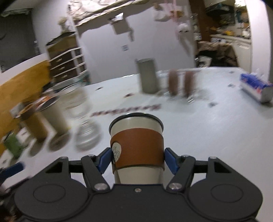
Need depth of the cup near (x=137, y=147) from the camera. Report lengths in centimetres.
11.7 centimetres
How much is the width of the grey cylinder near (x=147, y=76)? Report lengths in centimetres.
6.1 centimetres
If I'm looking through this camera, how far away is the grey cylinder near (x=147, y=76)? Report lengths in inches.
16.0 inches
